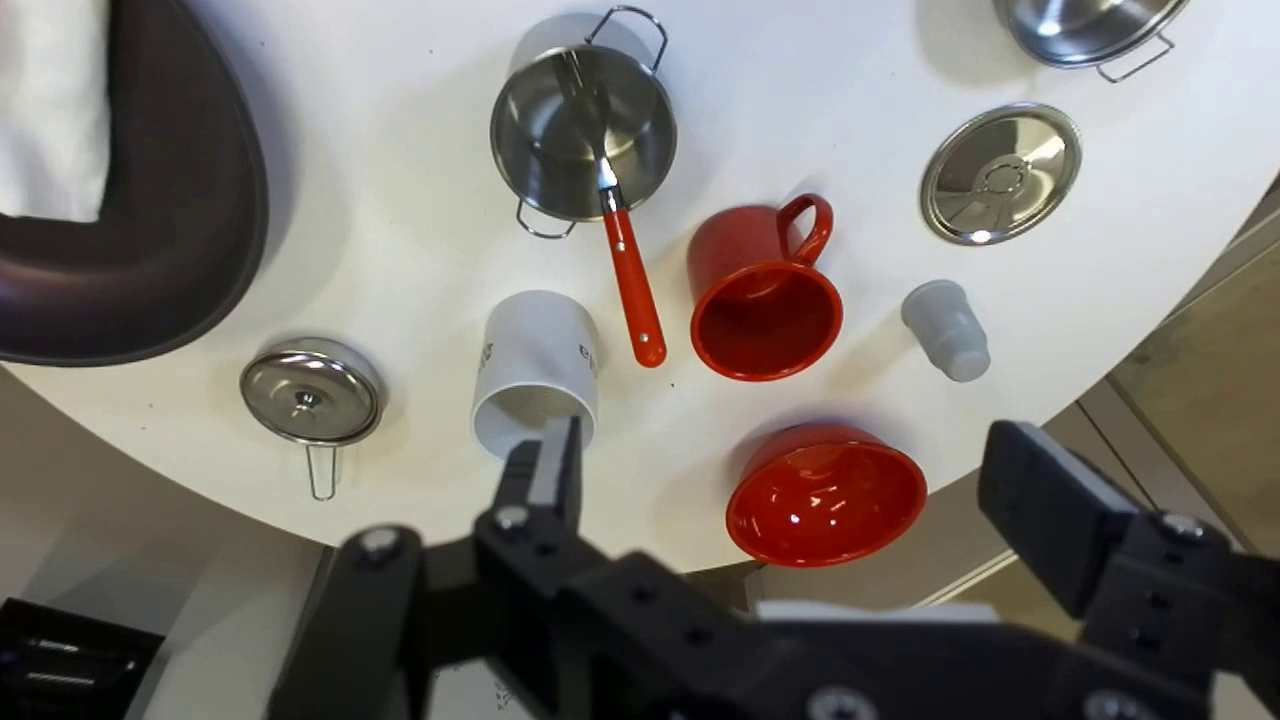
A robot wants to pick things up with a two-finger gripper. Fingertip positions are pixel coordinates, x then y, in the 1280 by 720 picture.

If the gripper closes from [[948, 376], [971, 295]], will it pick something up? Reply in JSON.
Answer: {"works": true}

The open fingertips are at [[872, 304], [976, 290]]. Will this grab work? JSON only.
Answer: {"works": false, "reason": "misses"}

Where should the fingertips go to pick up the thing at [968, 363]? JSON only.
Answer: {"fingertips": [[903, 340], [1001, 331]]}

